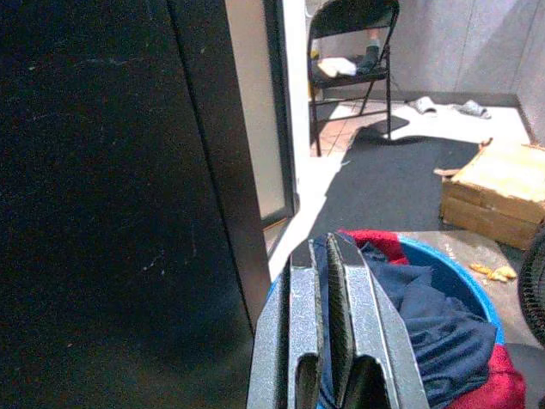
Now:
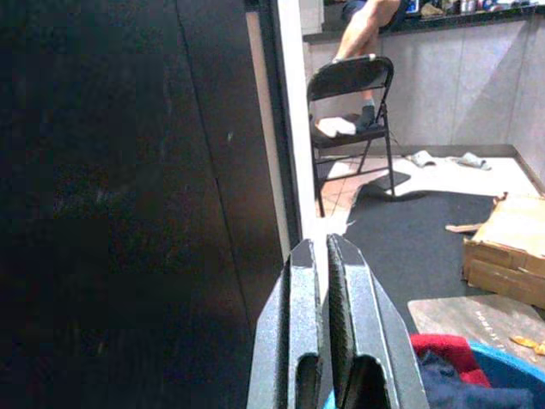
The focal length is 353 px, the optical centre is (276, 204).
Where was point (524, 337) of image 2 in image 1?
[482, 265]
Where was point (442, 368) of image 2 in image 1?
[376, 255]
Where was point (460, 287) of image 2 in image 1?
[435, 223]
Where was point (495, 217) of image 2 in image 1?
[476, 161]
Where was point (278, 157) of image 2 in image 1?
[274, 92]
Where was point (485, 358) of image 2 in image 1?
[411, 250]
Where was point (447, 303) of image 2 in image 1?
[421, 236]
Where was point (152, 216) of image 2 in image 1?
[141, 93]
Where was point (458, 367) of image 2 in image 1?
[389, 255]
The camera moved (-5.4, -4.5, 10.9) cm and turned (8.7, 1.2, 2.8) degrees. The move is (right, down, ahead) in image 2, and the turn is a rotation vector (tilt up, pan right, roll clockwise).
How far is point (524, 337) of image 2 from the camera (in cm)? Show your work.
Same point in image 1: (482, 265)
Lens distortion: small
Corrected for the turn = (482, 265) rotated by (-8.7, -1.2, -2.8) degrees = (484, 311)
Parallax in x = 484 − 524 = -40 px
Pixels from centre = 484 − 276 = 208 px
Depth = (focal length × move right − pixels from centre × move ahead) ÷ parallax = (353 × (-5.4) − 208 × 10.9) ÷ (-40) = (-1906.2 − 2267.2) ÷ (-40) = -4173.4 ÷ (-40) = 104.3 cm
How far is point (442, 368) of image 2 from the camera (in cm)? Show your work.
Same point in image 1: (376, 255)
Lens distortion: small
Corrected for the turn = (376, 255) rotated by (-8.7, -1.2, -2.8) degrees = (375, 306)
Parallax in x = 375 − 442 = -67 px
Pixels from centre = 375 − 276 = 99 px
Depth = (focal length × move right − pixels from centre × move ahead) ÷ parallax = (353 × (-5.4) − 99 × 10.9) ÷ (-67) = (-1906.2 − 1079.1) ÷ (-67) = -2985.3 ÷ (-67) = 44.6 cm
